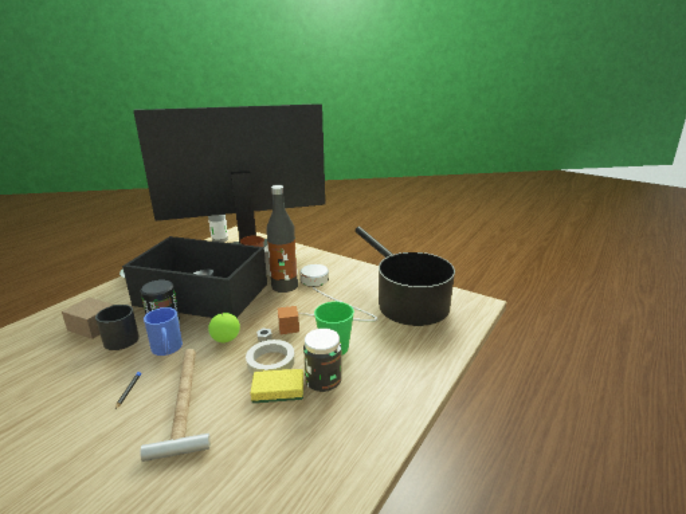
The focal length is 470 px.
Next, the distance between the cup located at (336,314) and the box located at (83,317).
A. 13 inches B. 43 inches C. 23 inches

C

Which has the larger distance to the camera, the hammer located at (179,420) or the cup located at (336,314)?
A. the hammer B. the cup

B

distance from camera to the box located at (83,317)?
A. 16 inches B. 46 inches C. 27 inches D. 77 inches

B

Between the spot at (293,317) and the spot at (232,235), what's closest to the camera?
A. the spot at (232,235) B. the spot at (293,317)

B

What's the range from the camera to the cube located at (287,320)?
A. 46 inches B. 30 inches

A

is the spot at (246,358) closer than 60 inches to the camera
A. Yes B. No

A

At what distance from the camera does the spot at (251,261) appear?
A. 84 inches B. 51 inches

B

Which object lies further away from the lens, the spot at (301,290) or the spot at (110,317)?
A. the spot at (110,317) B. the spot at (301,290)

B

